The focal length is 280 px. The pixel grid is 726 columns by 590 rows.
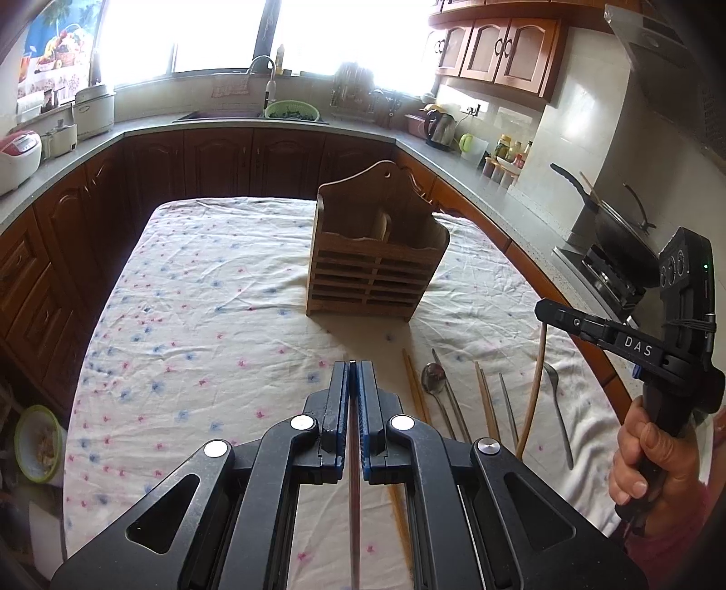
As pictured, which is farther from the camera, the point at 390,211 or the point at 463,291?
the point at 463,291

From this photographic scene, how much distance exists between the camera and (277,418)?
9.41 inches

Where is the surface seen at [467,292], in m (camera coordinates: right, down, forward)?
(0.204, -0.008, 0.454)

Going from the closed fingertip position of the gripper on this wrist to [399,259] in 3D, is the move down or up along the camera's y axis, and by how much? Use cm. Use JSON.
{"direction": "up", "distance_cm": 7.6}

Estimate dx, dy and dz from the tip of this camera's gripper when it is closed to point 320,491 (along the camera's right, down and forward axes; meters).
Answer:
(-0.025, 0.130, 0.066)

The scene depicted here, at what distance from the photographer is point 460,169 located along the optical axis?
3.416 ft

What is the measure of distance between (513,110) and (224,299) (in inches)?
63.64

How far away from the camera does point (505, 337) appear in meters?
0.389

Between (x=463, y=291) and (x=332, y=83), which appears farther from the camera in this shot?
(x=332, y=83)

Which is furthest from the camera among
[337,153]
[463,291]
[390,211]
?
[337,153]

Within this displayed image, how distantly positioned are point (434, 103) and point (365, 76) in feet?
2.394

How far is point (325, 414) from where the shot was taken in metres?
0.080

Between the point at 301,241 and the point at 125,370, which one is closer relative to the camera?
the point at 125,370

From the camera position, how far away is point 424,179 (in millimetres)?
1060

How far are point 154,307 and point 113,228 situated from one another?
1186mm

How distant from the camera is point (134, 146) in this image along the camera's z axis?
0.916 metres

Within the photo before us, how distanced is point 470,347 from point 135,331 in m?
0.433

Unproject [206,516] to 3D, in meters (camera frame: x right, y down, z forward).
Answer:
(-0.029, 0.045, 0.039)

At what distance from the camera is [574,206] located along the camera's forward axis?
0.685 meters

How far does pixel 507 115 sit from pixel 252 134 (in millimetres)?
1344

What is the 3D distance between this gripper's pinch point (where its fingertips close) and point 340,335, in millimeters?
201

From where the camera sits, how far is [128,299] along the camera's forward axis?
29.0cm

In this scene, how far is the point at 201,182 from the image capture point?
1.188 meters

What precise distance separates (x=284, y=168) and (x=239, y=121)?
33.8cm

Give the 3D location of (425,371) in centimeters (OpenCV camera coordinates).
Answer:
(8.5, 8.2, 29.8)

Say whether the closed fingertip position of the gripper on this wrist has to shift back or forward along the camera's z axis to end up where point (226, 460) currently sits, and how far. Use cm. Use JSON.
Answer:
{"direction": "back", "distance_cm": 7.5}

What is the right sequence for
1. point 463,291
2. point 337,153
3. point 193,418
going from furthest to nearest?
point 337,153, point 463,291, point 193,418
